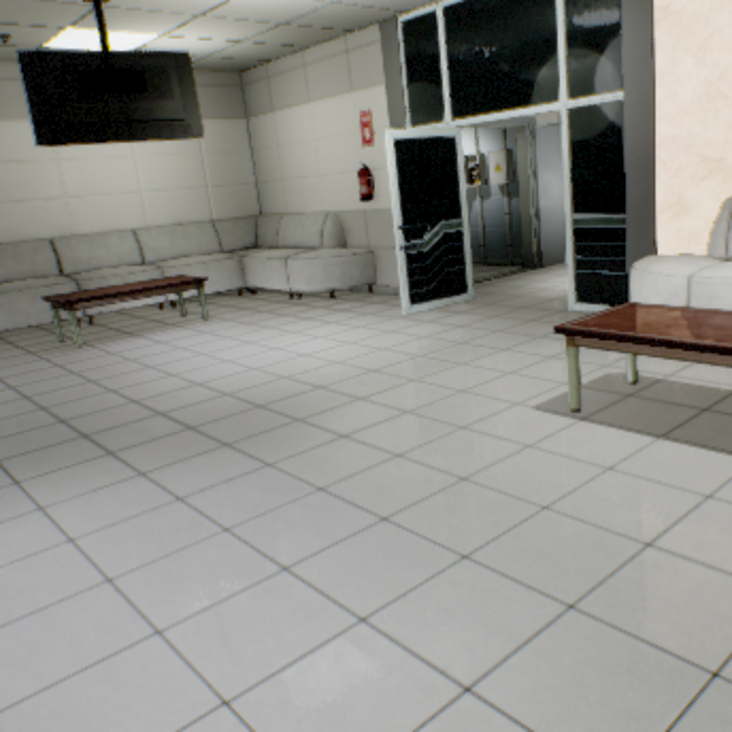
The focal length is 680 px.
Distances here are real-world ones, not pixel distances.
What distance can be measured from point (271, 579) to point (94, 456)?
206 centimetres

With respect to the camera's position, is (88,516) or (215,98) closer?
(88,516)

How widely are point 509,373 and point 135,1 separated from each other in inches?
198

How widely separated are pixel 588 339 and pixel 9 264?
7863mm

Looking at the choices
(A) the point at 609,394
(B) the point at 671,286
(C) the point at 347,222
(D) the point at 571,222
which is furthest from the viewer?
(C) the point at 347,222

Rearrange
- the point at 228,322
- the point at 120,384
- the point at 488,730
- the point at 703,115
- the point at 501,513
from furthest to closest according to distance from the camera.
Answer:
1. the point at 228,322
2. the point at 120,384
3. the point at 703,115
4. the point at 501,513
5. the point at 488,730

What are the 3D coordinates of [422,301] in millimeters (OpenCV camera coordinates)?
(679, -743, 7652)

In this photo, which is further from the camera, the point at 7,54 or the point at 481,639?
the point at 7,54

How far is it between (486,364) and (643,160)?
2.40 m

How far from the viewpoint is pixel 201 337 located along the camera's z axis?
7.61 m

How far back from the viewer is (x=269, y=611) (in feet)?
8.20

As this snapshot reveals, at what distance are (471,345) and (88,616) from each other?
3918 mm

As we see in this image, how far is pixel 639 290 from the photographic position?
17.2 ft

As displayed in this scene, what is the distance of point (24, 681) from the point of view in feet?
7.67

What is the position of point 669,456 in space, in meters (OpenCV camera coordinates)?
(1.52, 0.45, 3.24)

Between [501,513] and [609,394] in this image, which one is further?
[609,394]

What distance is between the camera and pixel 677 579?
229 centimetres

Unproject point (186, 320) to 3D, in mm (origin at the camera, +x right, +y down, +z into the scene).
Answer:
(-2167, -585, 8792)

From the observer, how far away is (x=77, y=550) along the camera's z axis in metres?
3.17

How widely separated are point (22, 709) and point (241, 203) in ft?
31.6

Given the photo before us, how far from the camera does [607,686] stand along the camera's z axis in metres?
1.89

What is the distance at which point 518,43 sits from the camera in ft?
21.6

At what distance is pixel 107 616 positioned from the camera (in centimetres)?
263
